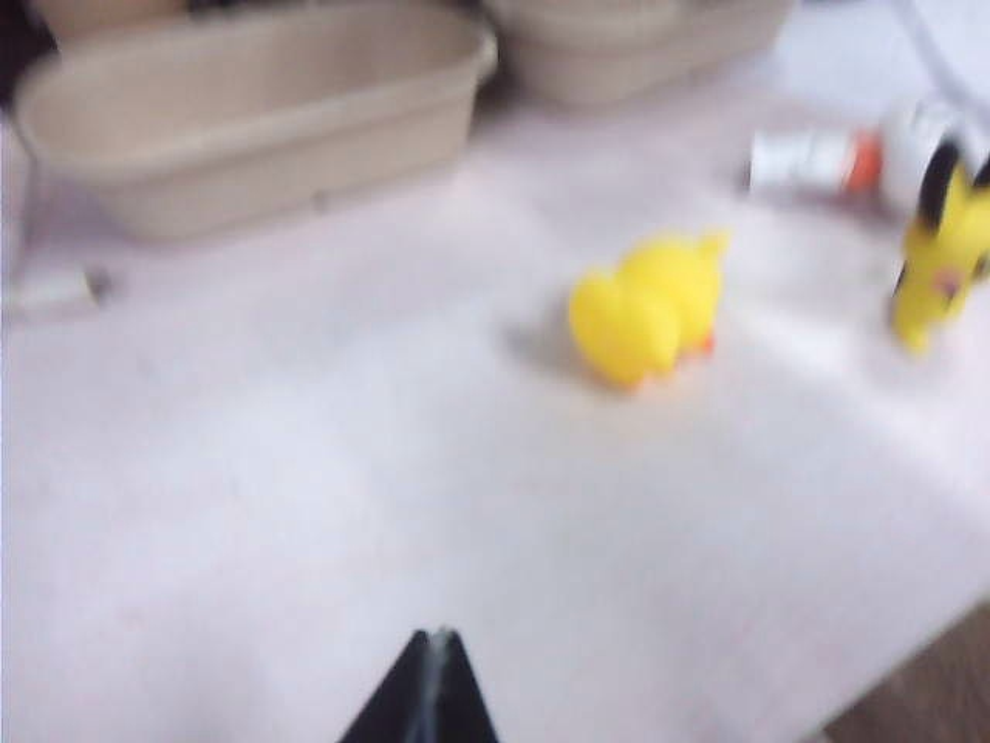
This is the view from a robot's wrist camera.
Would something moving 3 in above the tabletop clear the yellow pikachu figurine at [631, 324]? Yes.
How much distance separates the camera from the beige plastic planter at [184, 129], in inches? 12.7 in.
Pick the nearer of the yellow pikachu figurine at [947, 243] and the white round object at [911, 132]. The yellow pikachu figurine.
